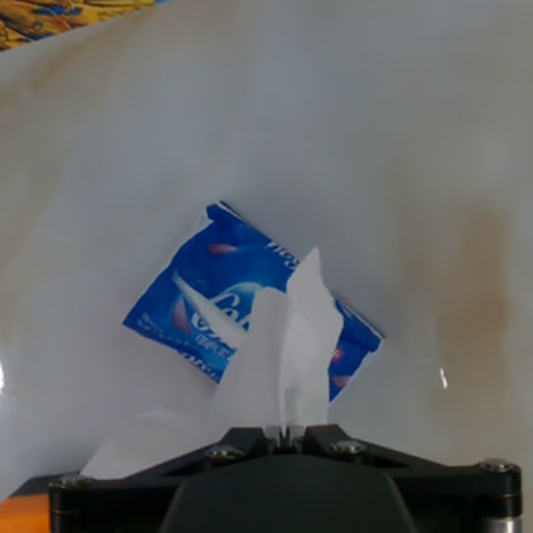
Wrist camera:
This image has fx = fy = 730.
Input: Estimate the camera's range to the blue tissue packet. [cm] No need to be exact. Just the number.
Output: 45
